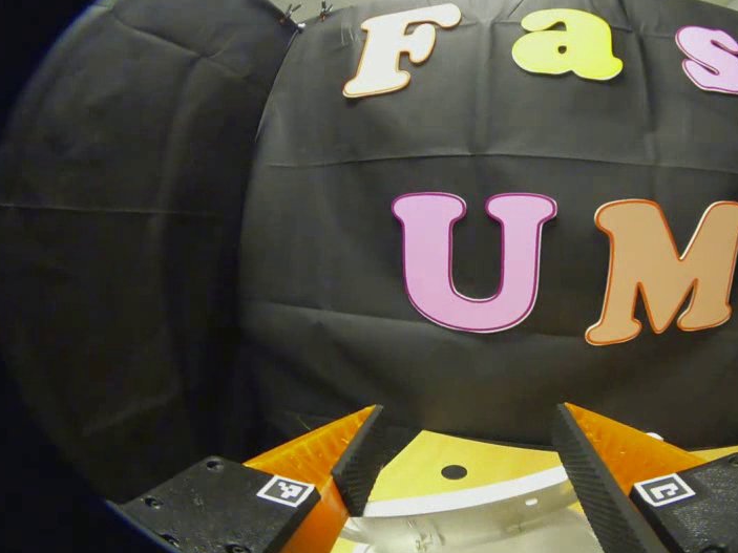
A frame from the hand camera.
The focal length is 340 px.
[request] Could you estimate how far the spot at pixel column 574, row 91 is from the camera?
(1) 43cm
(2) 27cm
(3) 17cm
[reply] (1) 43cm
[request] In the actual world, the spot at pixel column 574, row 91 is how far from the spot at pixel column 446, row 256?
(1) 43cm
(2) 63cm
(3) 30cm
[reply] (1) 43cm
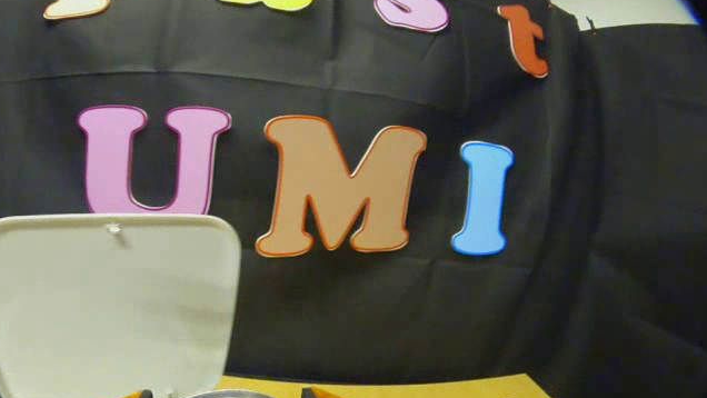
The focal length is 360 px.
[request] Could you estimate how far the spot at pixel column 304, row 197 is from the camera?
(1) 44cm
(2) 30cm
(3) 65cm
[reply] (3) 65cm
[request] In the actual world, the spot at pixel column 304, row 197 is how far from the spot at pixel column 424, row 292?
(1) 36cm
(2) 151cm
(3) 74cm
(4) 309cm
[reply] (1) 36cm
